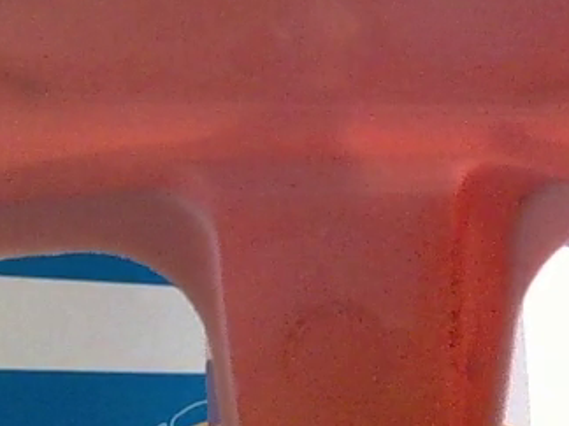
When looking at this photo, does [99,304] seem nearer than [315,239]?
No

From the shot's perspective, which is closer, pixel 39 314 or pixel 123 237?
pixel 123 237

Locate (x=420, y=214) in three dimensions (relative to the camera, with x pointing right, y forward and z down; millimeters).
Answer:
(13, 64, 0)

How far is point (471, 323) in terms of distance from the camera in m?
0.065

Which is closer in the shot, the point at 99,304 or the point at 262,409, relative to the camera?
the point at 262,409

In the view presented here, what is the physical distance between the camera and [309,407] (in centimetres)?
6.6

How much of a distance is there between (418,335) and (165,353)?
863mm

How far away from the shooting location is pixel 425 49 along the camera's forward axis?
0.079 m

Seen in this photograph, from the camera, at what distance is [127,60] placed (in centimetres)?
7.8

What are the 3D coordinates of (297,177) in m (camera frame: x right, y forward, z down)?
(0.001, 0.065, -0.003)

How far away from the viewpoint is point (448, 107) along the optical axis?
7.7 centimetres

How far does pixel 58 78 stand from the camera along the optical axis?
79mm

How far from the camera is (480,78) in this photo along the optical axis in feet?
0.257

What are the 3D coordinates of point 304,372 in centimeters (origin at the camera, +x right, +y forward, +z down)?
(0.2, 6.5, 1.5)

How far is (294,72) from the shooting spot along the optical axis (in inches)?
3.06

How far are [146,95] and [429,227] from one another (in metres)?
0.035

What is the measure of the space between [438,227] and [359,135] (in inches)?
0.53

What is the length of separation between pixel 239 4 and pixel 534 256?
43 mm

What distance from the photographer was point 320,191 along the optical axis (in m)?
0.064
